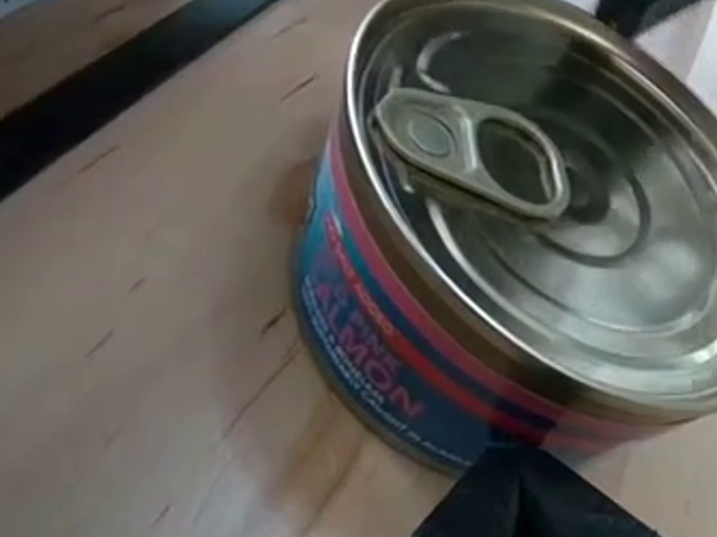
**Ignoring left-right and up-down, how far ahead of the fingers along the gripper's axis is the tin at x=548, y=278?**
0.6cm.

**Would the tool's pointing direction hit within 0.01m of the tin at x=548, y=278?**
Nope.

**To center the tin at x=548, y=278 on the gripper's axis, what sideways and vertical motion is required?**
Right: 0.4cm, up: 3.1cm.

